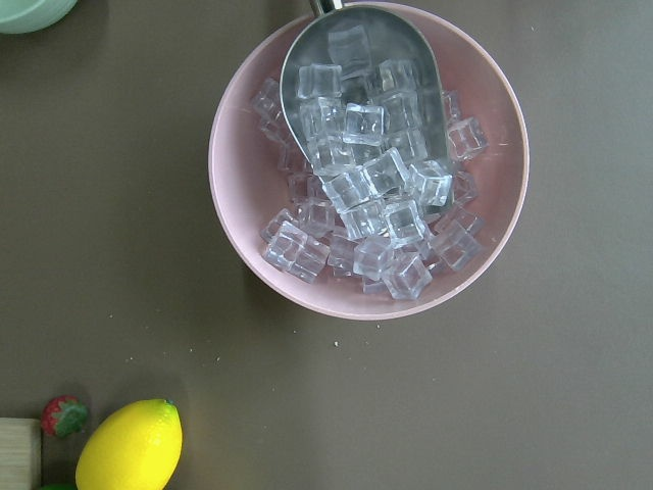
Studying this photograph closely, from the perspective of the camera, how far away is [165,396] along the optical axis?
39.3cm

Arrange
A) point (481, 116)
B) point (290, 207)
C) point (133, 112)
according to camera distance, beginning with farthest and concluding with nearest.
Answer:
point (133, 112) → point (290, 207) → point (481, 116)

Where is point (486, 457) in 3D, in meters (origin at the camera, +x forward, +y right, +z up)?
(0.382, 0.128, -0.174)

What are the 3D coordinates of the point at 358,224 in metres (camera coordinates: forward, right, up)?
(0.307, 0.020, 0.013)

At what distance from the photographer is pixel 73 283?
39.8cm

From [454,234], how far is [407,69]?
110 mm

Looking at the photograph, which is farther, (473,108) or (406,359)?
(406,359)

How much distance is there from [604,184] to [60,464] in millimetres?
507

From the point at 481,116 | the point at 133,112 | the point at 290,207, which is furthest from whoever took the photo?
the point at 133,112

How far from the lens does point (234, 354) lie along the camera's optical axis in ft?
1.286

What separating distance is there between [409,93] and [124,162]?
24.6 centimetres

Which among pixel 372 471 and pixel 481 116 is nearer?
pixel 481 116

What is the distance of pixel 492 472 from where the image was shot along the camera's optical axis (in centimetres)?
38.2

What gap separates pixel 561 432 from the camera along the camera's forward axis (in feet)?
1.248

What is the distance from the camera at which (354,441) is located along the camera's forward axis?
0.387 metres

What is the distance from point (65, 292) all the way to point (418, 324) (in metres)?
0.297

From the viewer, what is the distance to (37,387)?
397mm

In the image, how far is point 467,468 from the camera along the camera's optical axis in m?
0.383

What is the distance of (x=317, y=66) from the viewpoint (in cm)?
30.1

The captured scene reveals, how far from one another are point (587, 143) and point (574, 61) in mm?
68

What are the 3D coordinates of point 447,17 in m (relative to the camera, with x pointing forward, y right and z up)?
(0.391, 0.099, 0.187)

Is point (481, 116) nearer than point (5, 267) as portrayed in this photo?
Yes

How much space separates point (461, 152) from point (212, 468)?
32.0 centimetres
